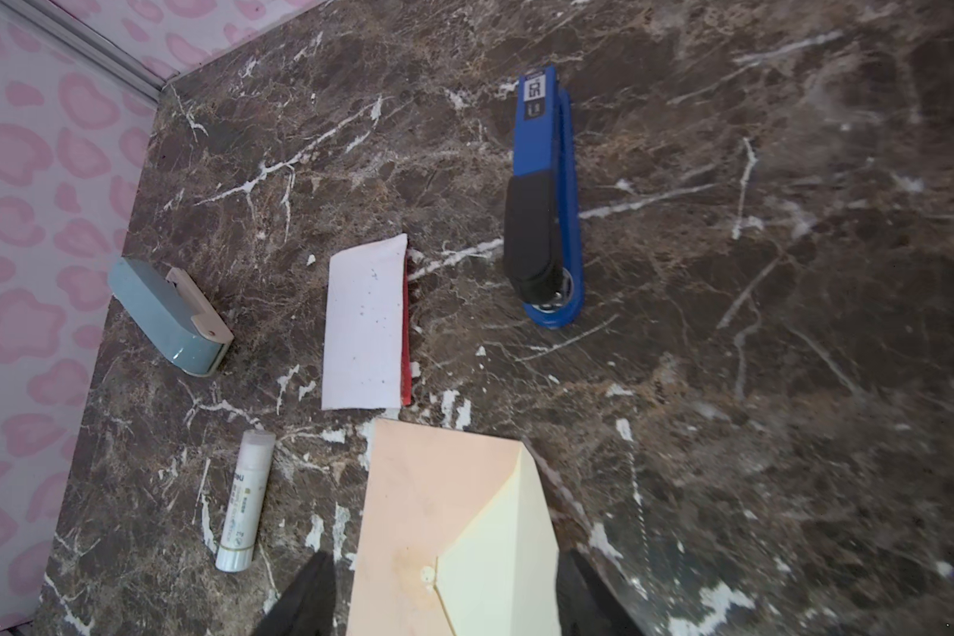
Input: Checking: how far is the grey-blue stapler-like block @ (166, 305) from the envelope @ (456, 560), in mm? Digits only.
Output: 330
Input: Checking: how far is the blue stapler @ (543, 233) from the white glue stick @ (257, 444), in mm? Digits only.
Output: 272
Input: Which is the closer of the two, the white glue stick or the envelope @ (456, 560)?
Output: envelope
